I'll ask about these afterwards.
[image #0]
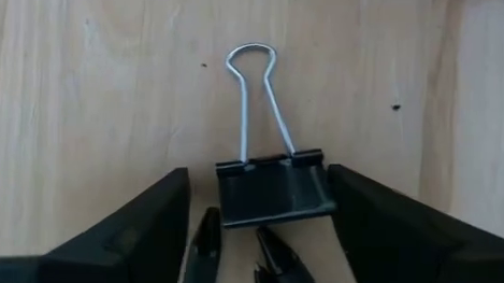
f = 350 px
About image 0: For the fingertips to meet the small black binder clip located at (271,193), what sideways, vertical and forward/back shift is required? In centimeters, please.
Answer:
0.4cm right, then 0.0cm down, then 0.9cm back.
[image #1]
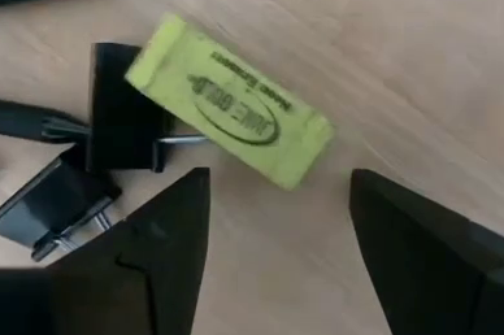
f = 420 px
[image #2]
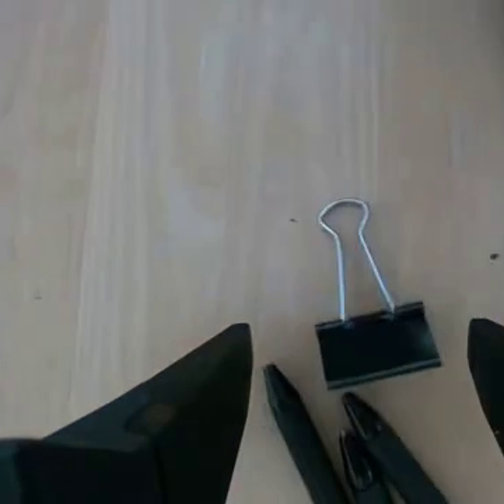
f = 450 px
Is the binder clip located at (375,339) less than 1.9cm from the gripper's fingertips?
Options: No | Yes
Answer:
No
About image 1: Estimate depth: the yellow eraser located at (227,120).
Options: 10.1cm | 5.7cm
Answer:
10.1cm
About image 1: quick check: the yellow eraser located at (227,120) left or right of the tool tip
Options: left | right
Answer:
left
